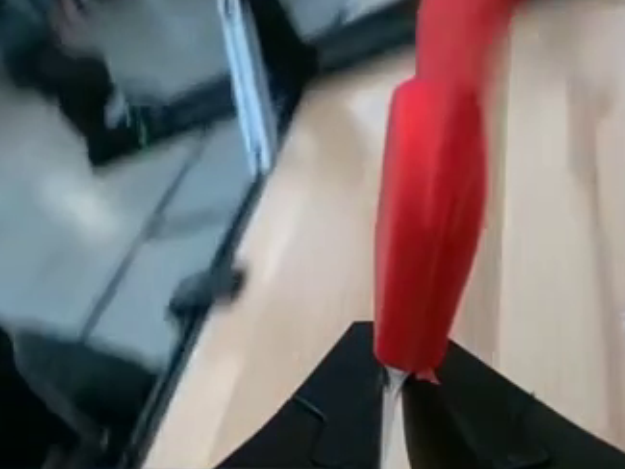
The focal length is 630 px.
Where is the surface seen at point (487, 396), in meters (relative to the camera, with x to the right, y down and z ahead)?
(0.021, 0.019, 0.074)

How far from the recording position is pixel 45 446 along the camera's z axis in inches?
28.16

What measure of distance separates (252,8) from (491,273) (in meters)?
0.324

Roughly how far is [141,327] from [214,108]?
162.9 cm

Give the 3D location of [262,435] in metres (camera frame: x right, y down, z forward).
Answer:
(-0.005, 0.021, 0.065)

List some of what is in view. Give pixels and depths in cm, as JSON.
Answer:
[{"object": "glossy red-headed utensil", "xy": [449, 162], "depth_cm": 7.1}]

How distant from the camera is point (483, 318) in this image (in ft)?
0.866

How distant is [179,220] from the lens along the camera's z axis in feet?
8.230

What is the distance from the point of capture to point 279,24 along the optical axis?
1.679ft

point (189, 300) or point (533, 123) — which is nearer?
point (533, 123)

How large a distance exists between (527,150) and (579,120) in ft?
0.102

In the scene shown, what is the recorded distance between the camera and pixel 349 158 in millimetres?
418

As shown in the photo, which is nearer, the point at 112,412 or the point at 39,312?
the point at 112,412

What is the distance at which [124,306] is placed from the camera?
2239 mm

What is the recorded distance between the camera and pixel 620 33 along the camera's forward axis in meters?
0.358

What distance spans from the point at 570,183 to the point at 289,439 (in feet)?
0.871

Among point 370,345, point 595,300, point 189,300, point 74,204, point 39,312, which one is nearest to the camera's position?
point 370,345

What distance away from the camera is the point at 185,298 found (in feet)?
1.271
